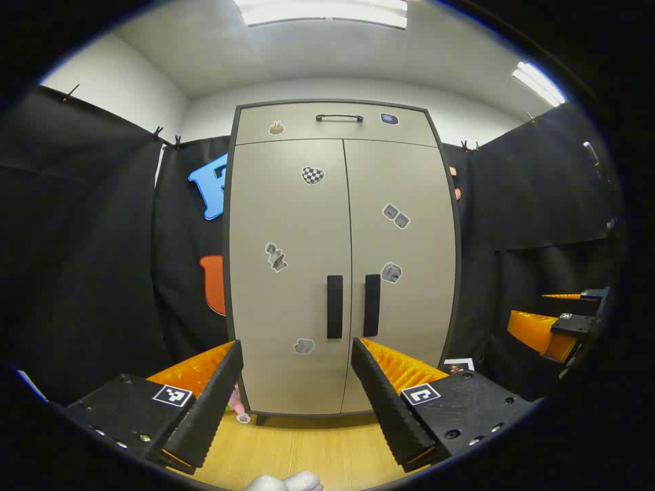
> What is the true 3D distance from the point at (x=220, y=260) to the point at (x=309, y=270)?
63.4 cm
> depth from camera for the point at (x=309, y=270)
41.7 cm
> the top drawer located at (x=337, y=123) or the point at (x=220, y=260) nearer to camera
the top drawer located at (x=337, y=123)
